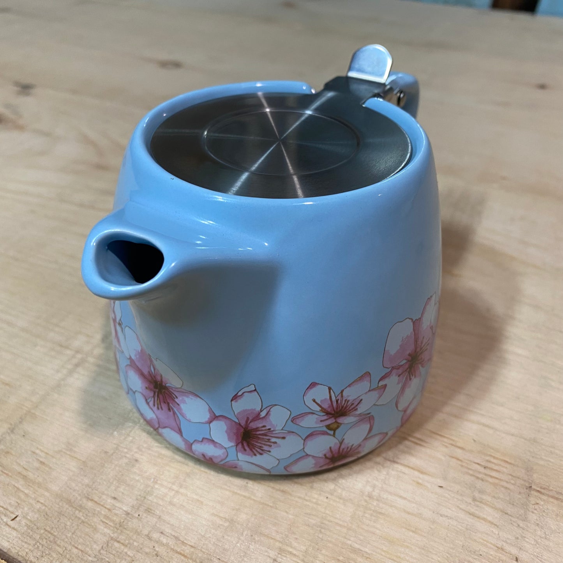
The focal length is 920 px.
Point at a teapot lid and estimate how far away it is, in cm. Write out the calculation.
Position in the image: (285, 140)
Edge pixels: (152, 151), (405, 133)
Size in the image = √((405 − 152)² + (151 − 133)²) = 254 px
True size ≈ 8.9 cm
Depth = focal length × true size ÷ size in the image = 920 × 8.9 ÷ 254 = 32.2 cm
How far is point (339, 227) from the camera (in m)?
0.285
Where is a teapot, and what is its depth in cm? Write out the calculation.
Position in the image: (274, 268)
Edge pixels: (237, 467), (362, 48)
Size in the image = √((362 − 237)² + (467 − 48)²) = 437 px
True size ≈ 14.5 cm
Depth = focal length × true size ÷ size in the image = 920 × 14.5 ÷ 437 = 30.5 cm
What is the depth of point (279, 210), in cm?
28.1
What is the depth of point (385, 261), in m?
0.295
